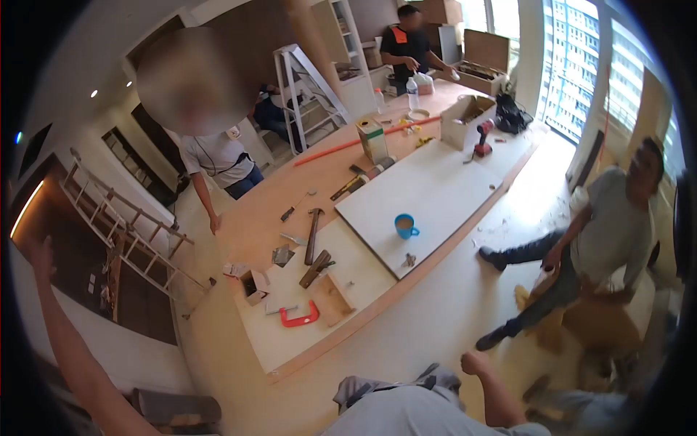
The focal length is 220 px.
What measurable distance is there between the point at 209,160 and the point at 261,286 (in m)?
0.972

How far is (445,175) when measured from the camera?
3.436ft

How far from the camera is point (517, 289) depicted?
1264mm

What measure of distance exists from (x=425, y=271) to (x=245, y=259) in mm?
961

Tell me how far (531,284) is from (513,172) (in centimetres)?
102.2

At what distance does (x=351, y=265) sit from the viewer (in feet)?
3.140

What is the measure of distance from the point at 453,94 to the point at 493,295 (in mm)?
1699

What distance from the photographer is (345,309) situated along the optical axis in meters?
0.854

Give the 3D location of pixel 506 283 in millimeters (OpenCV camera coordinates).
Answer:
(1216, 452, 1388)

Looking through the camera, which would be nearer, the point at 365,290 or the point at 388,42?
the point at 365,290

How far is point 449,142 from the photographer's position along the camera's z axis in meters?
1.204

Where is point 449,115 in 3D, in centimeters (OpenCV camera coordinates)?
(57.0, -63.1, 108.4)

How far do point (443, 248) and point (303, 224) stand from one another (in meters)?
0.695

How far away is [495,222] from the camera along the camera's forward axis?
165.6 cm

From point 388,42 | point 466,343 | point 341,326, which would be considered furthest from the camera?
point 388,42

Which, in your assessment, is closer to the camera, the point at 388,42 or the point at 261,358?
the point at 261,358

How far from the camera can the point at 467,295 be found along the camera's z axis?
1.526 m

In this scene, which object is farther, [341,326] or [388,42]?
[388,42]

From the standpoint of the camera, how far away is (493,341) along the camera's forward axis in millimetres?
1153

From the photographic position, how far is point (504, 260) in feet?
4.448

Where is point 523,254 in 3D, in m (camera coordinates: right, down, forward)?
(1.150, 0.191, 1.151)

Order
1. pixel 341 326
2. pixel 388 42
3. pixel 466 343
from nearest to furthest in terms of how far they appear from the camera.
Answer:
pixel 341 326 → pixel 466 343 → pixel 388 42

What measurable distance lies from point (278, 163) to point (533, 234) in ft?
11.083
